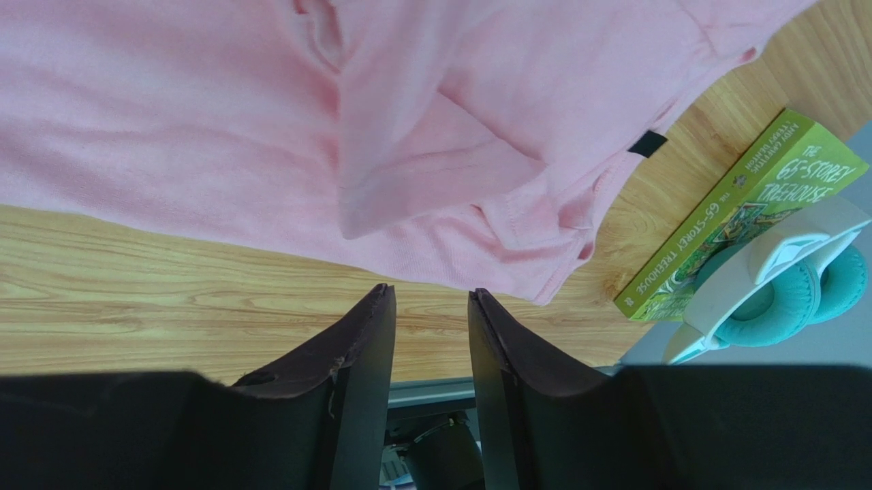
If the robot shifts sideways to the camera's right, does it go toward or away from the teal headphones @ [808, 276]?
Toward.
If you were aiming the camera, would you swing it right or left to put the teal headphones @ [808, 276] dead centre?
Right.
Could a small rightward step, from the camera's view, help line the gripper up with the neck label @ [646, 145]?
Yes.
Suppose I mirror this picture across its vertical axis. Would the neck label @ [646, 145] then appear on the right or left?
Left.
